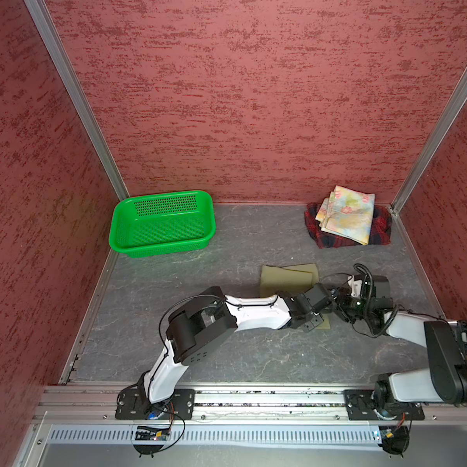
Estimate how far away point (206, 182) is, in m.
1.177
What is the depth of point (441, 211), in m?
1.004
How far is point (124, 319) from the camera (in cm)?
90.9
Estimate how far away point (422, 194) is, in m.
1.111
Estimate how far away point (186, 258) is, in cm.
106.4
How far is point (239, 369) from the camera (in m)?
0.813
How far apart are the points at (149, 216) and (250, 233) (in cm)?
42.6
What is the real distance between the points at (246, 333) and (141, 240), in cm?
54.9
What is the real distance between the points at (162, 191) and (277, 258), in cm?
57.5
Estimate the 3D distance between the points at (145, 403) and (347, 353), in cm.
57.0
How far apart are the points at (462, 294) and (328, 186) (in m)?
0.601
